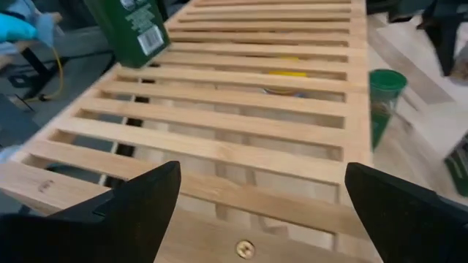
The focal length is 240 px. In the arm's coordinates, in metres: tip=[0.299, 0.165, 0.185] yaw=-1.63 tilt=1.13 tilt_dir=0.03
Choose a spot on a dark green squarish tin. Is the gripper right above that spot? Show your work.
Dark green squarish tin: at (129, 20)
Spot straight below the gripper: (263, 199)
Offset right in the image ~ -0.108 m
Offset up in the image ~ 0.171 m
Image right, in the arm's axes = (cos(yaw), sin(yaw)) = (cos(-1.63), sin(-1.63)) = (-0.059, -0.998)
Image up, in the arm's axes = (-sin(yaw), cos(yaw)) = (0.998, -0.059)
Move = offset right * image right + offset up * image up = -0.108 * (-0.059, -0.998) + 0.171 * (0.998, -0.059) = (0.177, 0.098) m
Goal = tip + move = (0.299, 0.165) + (0.177, 0.098) = (0.476, 0.263) m
Distance to move = sqrt(0.177**2 + 0.098**2) = 0.202 m
Lined up (within 0.02 m)? 0.202 >= 0.02, so no
